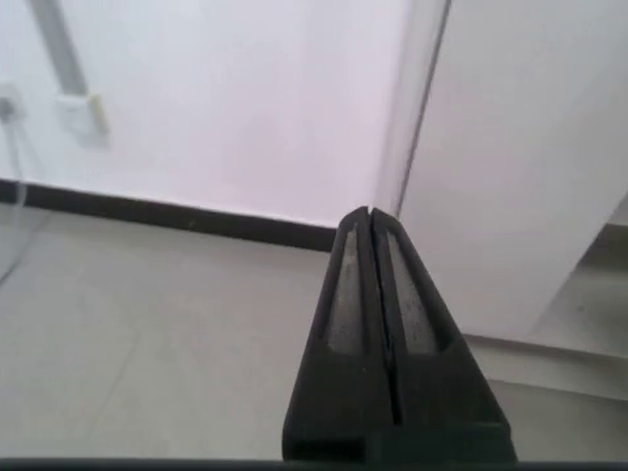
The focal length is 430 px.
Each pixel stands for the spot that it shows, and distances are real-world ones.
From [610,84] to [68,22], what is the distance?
2.195ft

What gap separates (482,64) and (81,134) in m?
0.640

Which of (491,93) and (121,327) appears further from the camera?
(121,327)

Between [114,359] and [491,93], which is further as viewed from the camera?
[114,359]

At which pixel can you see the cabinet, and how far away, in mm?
(546,156), 379 mm

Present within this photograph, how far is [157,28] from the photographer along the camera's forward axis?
0.596 meters

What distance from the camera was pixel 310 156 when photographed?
68.7cm

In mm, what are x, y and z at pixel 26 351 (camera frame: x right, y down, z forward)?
(-439, 178, 668)

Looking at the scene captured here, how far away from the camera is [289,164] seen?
2.306ft

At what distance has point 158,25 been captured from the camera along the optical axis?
0.594 m

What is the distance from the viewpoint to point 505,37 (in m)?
0.316

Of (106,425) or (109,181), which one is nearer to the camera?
(106,425)

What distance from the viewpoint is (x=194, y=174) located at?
2.451 ft

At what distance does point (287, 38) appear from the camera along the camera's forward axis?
1.896 ft

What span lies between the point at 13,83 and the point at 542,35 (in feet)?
2.458

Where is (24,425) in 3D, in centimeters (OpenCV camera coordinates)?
(-39.8, 26.2, 59.8)

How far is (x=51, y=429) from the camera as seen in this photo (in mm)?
594

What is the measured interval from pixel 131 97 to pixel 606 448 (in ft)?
2.924
